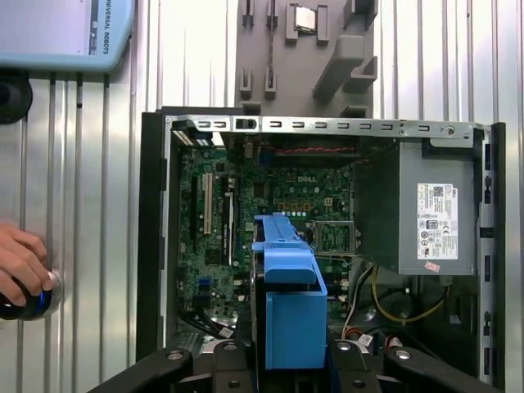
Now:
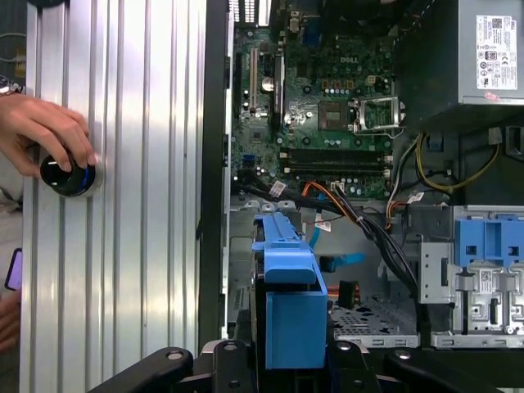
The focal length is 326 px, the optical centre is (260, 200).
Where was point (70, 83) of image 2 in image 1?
[28, 200]
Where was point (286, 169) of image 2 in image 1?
[241, 297]
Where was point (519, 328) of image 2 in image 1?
out of view
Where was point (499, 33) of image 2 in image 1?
[440, 201]
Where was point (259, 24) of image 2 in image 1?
[215, 144]
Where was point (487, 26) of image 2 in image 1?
[428, 194]
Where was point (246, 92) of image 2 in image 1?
[201, 216]
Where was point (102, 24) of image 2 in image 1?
[60, 140]
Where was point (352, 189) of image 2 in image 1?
hidden
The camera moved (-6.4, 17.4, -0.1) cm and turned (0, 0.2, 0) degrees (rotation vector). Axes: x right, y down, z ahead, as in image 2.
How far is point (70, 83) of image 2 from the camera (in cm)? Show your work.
Match in image 1: (28, 200)
Lens distortion: small
Without the rotation = (28, 200) rotated by (0, -0.2, 0) degrees = (26, 200)
Disparity in y = 200 - 83 = 117 px
Pixels from centre = 200 - 200 = 0 px
Depth = (focal length * move down - pixels from centre * move ahead) / disparity = (326 * 17.4 - 0 * (-0.1)) / 117 = (5672.4 - 0) / 117 = 5672.4 / 117 = 48.5 cm
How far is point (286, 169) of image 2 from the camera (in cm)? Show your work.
Match in image 1: (241, 297)
Lens distortion: small
Without the rotation = (241, 297) rotated by (0, -0.2, 0) degrees = (240, 297)
Disparity in y = 297 - 169 = 128 px
Pixels from centre = 297 - 200 = 97 px
Depth = (focal length * move down - pixels from centre * move ahead) / disparity = (326 * 17.4 - 97 * (-0.1)) / 128 = (5672.4 - (-9.7)) / 128 = 5682.1 / 128 = 44.4 cm
